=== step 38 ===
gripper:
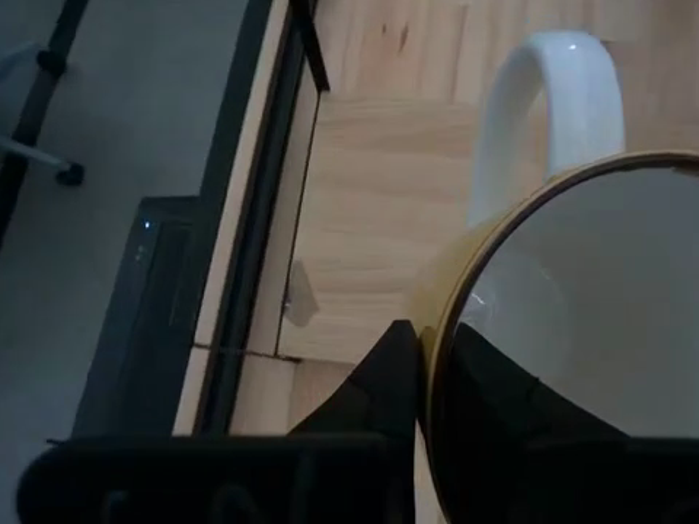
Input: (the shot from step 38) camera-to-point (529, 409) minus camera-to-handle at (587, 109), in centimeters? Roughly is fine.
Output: -4
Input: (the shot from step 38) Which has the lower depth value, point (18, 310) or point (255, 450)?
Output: point (255, 450)
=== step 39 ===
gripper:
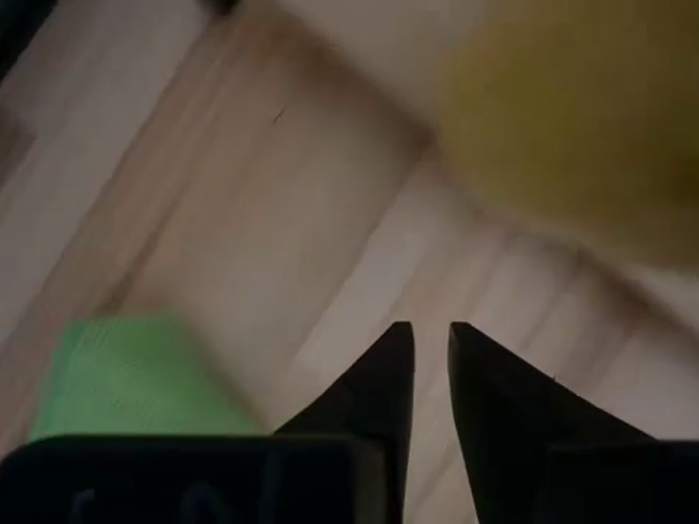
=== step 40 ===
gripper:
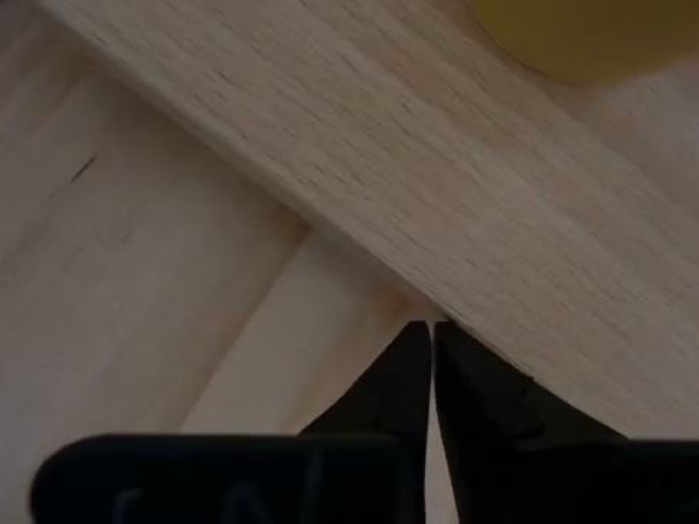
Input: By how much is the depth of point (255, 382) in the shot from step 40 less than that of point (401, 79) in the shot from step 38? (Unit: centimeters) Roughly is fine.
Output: 27
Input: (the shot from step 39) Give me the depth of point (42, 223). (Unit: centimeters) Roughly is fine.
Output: 17
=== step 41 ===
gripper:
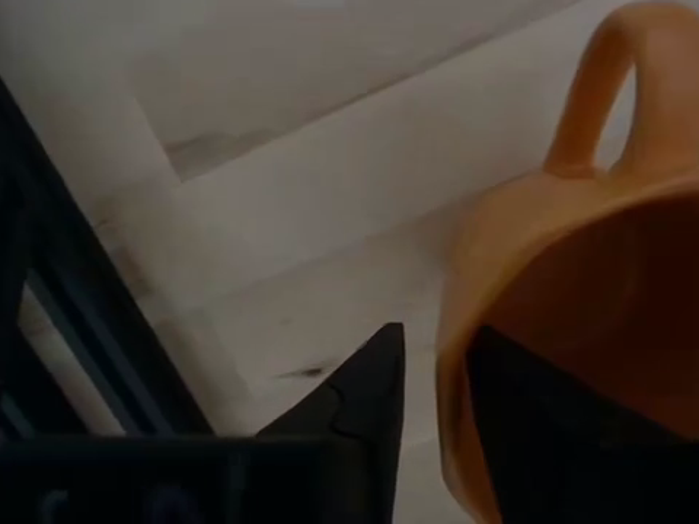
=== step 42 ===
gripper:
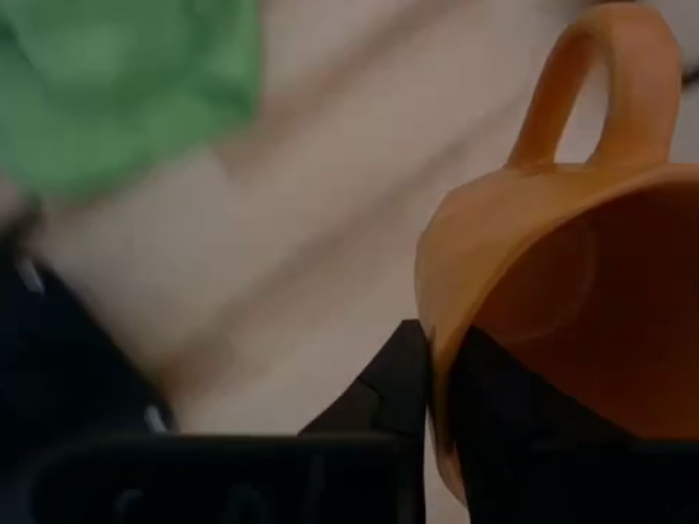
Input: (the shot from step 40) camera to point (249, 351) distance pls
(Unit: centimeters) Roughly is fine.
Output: 13
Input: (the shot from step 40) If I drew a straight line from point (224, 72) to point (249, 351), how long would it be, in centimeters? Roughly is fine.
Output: 7
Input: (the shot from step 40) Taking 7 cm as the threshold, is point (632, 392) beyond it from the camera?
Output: yep
